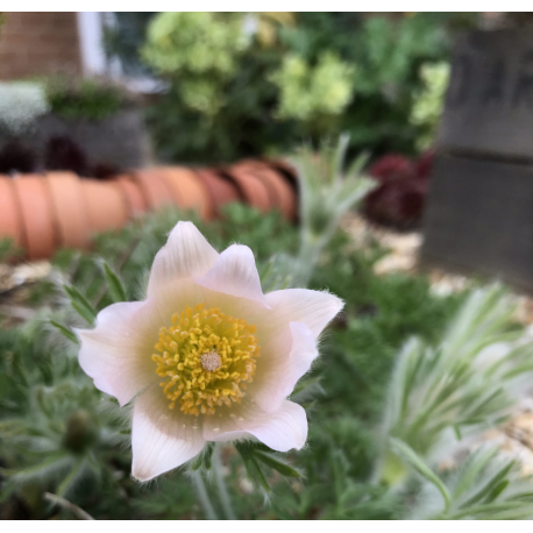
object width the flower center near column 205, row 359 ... 2.5 centimeters
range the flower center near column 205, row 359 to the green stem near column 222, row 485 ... 5.5 centimeters
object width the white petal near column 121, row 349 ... 2.2 centimeters
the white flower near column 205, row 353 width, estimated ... 5.6 centimeters
